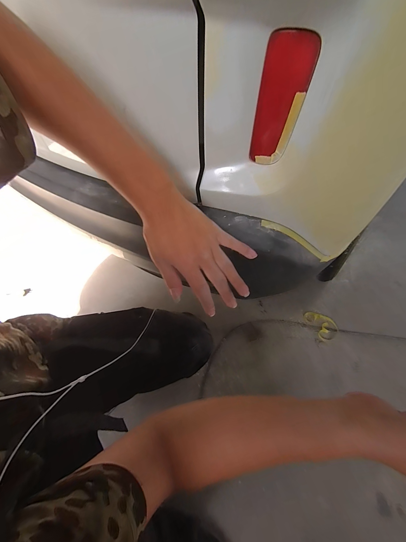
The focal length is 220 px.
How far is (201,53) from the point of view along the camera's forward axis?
0.718ft

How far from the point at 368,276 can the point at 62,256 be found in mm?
1363

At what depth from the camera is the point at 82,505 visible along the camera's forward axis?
0.20 m

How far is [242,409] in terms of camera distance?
291mm

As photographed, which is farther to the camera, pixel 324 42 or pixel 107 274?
pixel 107 274

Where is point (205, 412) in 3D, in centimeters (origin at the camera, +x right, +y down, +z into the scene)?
(0.4, 19.5, 30.2)

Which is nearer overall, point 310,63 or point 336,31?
point 336,31

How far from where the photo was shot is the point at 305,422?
0.25m

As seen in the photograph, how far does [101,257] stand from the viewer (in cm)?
108.3

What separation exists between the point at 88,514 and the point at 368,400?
302mm

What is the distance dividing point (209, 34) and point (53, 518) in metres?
0.46

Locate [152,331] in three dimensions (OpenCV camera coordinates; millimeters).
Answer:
(-123, 148, 538)

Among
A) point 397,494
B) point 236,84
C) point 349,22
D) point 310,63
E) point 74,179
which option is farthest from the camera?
point 397,494

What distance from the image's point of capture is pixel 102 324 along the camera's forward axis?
514 mm

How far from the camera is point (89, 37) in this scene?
9.32 inches

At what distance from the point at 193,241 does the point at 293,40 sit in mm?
210

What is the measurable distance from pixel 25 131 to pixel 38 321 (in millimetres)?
422

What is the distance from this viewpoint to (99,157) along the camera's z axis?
242 millimetres

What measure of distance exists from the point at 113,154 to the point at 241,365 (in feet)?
2.40

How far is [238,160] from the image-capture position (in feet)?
0.95

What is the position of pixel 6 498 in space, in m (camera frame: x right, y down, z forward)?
(-0.167, 0.192, 0.186)

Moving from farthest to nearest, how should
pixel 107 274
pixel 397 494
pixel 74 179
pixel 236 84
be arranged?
pixel 107 274 > pixel 397 494 > pixel 74 179 > pixel 236 84
